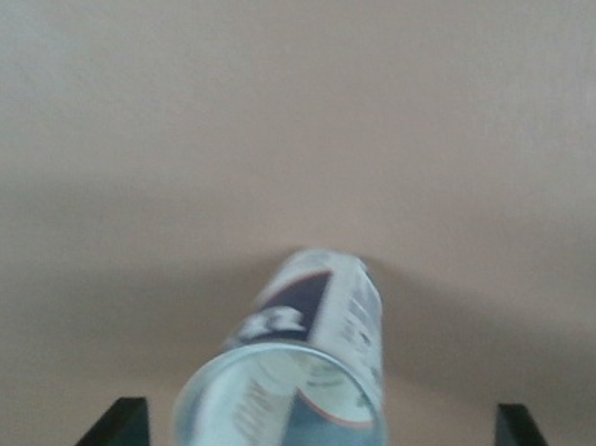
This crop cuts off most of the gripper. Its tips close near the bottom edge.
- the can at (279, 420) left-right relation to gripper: left
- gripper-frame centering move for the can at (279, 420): 2.4 centimetres left; 3.4 centimetres down
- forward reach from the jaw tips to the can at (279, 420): 8.7 centimetres
